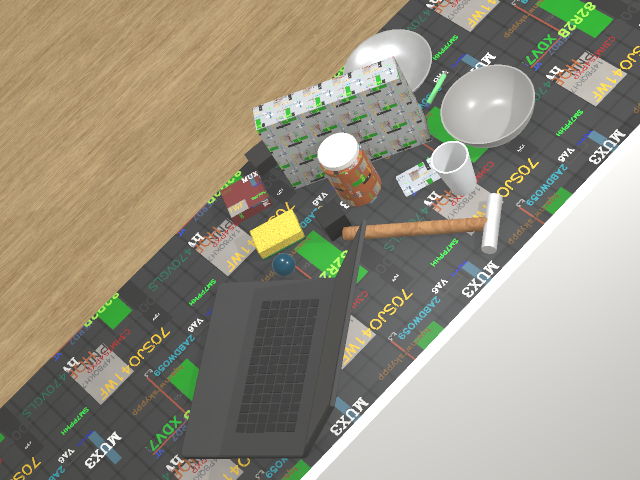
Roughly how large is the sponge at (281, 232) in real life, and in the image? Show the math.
Real span ~ 9.0 cm
Edge pixels: (256, 246), (299, 223)
Apparent span = sqrt((299 - 256)**2 + (246 - 223)**2) = 49 px
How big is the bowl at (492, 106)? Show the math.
Real span ~ 16.8 cm
Edge pixels: (441, 106), (533, 106)
Apparent span = 533 - 441 = 92 px
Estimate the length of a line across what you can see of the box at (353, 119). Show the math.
Real span ~ 28.3 cm
Edge pixels: (269, 150), (414, 97)
Apparent span = sqrt((414 - 269)**2 + (150 - 97)**2) = 154 px
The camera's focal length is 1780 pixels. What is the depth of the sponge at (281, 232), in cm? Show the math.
Distance from the camera = focal length * real span / apparent span = 1780 * 9.0 / 49 = 326.9 cm
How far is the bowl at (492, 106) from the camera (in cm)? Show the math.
Distance from the camera = focal length * real span / apparent span = 1780 * 16.8 / 92 = 325.0 cm
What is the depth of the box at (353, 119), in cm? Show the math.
Distance from the camera = focal length * real span / apparent span = 1780 * 28.3 / 154 = 327.1 cm
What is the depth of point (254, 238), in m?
3.284
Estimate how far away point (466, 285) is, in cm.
309.6
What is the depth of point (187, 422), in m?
3.138
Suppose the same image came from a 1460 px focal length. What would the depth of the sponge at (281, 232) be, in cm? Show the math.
Distance from the camera = focal length * real span / apparent span = 1460 * 9.0 / 49 = 268.2 cm
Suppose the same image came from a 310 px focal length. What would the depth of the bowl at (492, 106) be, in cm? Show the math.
Distance from the camera = focal length * real span / apparent span = 310 * 16.8 / 92 = 56.6 cm
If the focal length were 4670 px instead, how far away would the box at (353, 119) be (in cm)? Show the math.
Distance from the camera = focal length * real span / apparent span = 4670 * 28.3 / 154 = 858.2 cm
